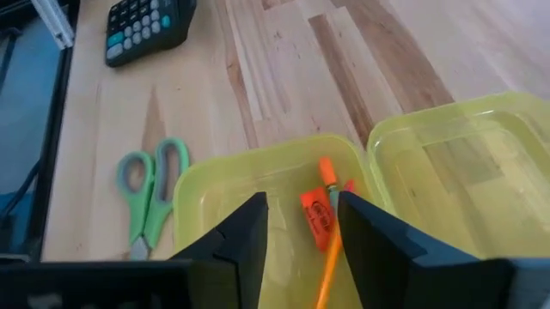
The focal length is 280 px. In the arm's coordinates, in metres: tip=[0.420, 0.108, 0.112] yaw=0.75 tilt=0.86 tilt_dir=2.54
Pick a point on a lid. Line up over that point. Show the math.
Lid: at (457, 154)
Spot straight below the gripper: (331, 247)
Gap right in the picture ~ 0.104 m
Gap up in the picture ~ 0.069 m
Picture right, in the arm's axes = (cos(yaw), sin(yaw)) = (cos(0.75), sin(0.75)) = (0.732, 0.682)
Picture up, in the arm's axes = (-sin(yaw), cos(yaw)) = (-0.682, 0.732)
Move = gap right * picture right + gap up * picture up = 0.104 * (0.732, 0.682) + 0.069 * (-0.682, 0.732) = (0.029, 0.121) m
New position = tip + move = (0.420, 0.108) + (0.029, 0.121) = (0.449, 0.229) m
Length of the move = sqrt(0.029**2 + 0.121**2) = 0.124 m
Lined up already (within 0.02 m)? 0.124 >= 0.02, so no
